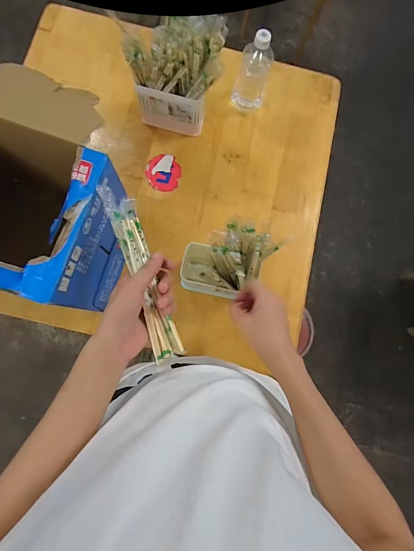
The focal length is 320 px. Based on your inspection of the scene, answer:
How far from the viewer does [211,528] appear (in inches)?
7.93

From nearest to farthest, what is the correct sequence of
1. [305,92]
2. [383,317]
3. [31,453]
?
1. [31,453]
2. [305,92]
3. [383,317]

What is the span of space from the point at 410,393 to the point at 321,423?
4.166 ft

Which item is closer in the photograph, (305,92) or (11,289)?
(11,289)

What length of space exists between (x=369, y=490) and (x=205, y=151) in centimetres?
70.2

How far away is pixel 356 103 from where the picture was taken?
5.442 ft

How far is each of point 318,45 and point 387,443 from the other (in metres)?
1.98

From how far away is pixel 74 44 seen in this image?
764mm

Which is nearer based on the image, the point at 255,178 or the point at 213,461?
the point at 213,461

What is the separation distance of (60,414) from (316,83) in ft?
2.96

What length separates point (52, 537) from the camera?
20.5 cm

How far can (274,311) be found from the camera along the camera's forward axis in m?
0.46

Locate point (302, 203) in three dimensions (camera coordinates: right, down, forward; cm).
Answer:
(22.6, -17.0, 75.1)

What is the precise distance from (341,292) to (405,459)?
757mm

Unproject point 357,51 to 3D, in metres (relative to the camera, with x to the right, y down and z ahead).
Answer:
(0.766, -1.145, 1.624)

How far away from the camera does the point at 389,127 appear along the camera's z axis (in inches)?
62.29

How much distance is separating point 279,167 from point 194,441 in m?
0.66

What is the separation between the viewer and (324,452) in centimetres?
38.8

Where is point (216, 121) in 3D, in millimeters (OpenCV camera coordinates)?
(23, -381, 784)

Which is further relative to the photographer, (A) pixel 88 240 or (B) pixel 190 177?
(B) pixel 190 177

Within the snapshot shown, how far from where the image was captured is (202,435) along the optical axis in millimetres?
299

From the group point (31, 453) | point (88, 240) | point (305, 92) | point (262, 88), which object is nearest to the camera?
point (31, 453)

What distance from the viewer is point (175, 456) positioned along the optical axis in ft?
0.87
